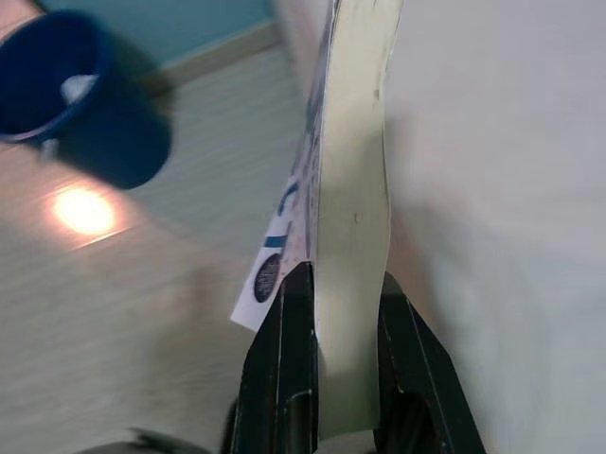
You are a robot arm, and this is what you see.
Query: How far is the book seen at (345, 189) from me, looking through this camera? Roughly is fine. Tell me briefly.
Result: Roughly 7 cm.
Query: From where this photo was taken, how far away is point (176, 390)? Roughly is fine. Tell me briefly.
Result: Around 73 cm.
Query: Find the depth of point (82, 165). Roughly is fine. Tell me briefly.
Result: Close to 80 cm.
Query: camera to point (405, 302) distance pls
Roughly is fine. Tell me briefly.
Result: Approximately 8 cm.
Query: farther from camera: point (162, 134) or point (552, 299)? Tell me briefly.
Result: Point (162, 134), it's more distant.
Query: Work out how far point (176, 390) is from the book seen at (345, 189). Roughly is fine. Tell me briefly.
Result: They're about 78 cm apart.
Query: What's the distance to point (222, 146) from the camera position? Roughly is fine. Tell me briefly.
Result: 89 cm or so.
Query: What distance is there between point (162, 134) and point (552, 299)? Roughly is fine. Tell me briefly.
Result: Looks like 86 cm.
